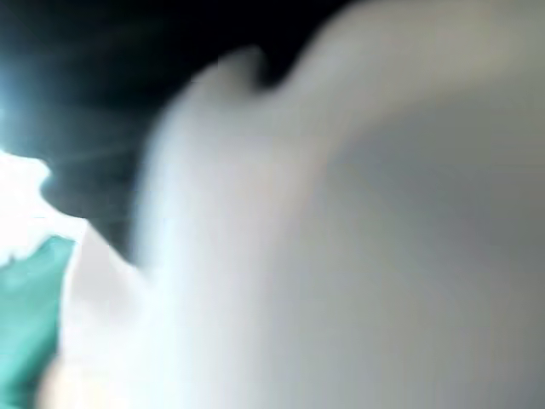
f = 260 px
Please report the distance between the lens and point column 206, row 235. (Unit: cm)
6.1 centimeters
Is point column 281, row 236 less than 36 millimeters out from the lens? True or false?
false
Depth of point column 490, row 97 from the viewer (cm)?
5.7 centimeters
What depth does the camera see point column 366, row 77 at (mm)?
56 millimeters
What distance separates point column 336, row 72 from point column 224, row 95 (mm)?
30 millimeters
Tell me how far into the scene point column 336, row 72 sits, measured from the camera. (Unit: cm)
5.6 centimeters
